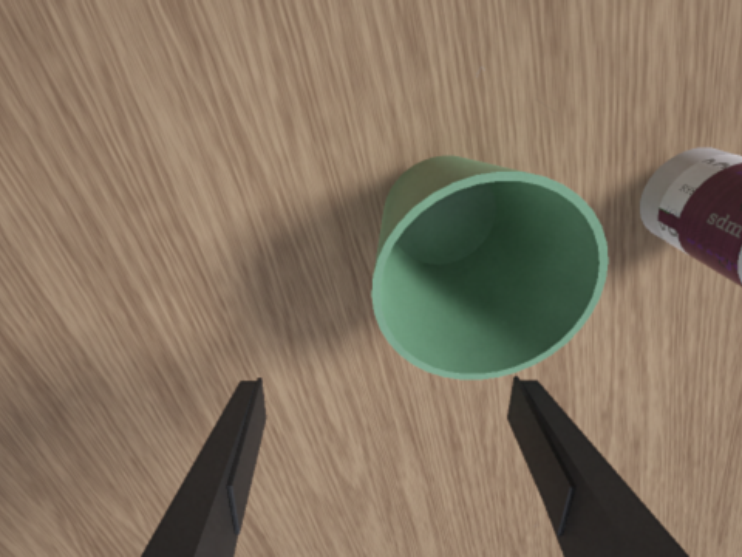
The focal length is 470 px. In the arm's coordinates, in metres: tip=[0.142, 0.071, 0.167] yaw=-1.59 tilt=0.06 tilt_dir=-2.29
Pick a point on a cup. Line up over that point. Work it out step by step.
Cup: at (484, 268)
Where the gripper would land: (360, 243)
Gap right in the image ~ 0.060 m
Gap up in the image ~ -0.008 m
Image right, in the arm's axes = (cos(yaw), sin(yaw)) = (cos(-1.59), sin(-1.59)) = (-0.019, -1.000)
Image up, in the arm's axes = (-sin(yaw), cos(yaw)) = (1.000, -0.019)
Move = gap right * image right + gap up * image up = 0.060 * (-0.019, -1.000) + (-0.008) * (1.000, -0.019) = (-0.009, -0.060) m
Target = tip + move = (0.142, 0.071) + (-0.009, -0.060) = (0.133, 0.011) m
Length of the move = sqrt((-0.009)**2 + (-0.060)**2) = 0.061 m
Lined up before the move (within 0.02 m)? 0.061 >= 0.02, so no
